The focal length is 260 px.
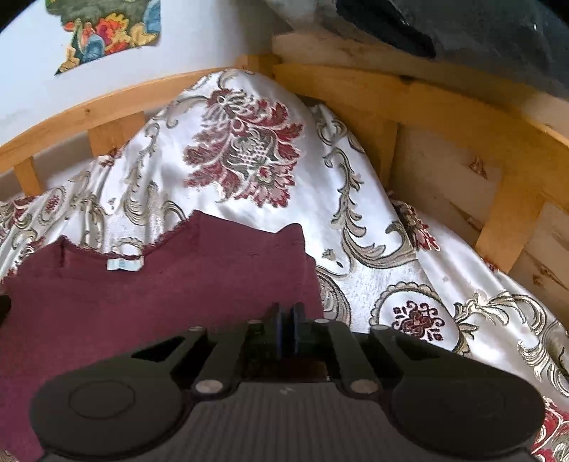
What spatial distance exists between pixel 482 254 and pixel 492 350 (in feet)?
0.319

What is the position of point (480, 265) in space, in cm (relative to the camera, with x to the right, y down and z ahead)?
(18.1, 1.6, 20.3)

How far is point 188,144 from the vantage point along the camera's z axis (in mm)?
297

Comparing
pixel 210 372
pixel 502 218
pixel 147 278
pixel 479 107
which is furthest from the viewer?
pixel 147 278

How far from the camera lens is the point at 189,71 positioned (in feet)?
1.410

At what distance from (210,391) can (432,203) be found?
0.300 metres

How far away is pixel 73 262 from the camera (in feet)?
0.758

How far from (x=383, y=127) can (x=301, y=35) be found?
0.258 metres

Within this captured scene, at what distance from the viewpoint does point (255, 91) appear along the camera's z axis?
1.051 feet

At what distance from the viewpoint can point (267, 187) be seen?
0.294 meters

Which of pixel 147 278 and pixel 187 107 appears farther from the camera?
pixel 187 107

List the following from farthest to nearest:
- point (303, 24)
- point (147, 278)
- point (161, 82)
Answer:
point (161, 82) > point (303, 24) > point (147, 278)

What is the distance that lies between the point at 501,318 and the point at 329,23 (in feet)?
1.140

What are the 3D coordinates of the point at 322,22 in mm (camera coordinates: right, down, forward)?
(39, -265, 224)

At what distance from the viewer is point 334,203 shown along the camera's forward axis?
0.941 feet

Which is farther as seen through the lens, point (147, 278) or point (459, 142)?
point (147, 278)

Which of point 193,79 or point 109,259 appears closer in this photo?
point 109,259

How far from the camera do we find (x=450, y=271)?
8.21 inches

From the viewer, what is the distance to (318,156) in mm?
321

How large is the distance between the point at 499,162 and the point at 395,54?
0.161 metres

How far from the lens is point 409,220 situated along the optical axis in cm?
24.4

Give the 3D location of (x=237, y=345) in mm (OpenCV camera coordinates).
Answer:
(-15, 29, 74)

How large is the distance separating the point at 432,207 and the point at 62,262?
0.445 meters
